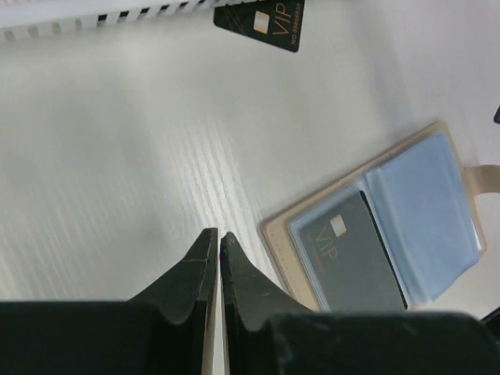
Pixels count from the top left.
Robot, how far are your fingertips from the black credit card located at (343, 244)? It measures 9.9 centimeters.
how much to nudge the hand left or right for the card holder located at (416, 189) Close to 12.9 centimeters right.
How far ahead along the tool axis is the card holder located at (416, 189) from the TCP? About 7.3 centimeters, forward only.
